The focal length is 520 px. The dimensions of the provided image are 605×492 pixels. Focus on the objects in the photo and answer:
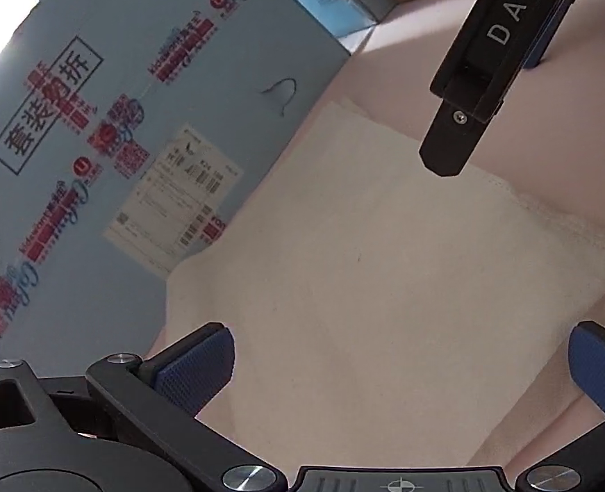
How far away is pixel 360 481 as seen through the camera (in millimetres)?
63

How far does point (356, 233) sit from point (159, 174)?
23.9 centimetres

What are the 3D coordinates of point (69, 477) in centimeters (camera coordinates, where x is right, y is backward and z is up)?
(-3.4, -6.3, -3.3)

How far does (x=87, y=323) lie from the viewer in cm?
44.9

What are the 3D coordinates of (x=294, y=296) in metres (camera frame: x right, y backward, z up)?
(-0.005, -0.309, -0.030)

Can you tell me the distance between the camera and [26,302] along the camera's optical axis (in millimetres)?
424

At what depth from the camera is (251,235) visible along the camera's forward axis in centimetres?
42.6

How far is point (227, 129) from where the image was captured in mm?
480

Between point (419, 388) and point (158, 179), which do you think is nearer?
point (419, 388)

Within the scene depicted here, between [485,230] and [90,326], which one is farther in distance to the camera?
[90,326]

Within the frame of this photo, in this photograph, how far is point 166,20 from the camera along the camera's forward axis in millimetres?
441

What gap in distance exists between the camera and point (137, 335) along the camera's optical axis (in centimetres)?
46.9

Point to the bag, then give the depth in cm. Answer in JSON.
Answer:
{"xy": [403, 278], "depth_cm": 23.7}

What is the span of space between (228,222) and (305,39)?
197 mm

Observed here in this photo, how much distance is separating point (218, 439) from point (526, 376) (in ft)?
0.378

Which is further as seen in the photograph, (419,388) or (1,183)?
(1,183)

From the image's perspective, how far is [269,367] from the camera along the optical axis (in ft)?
0.938

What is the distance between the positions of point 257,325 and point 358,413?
129mm
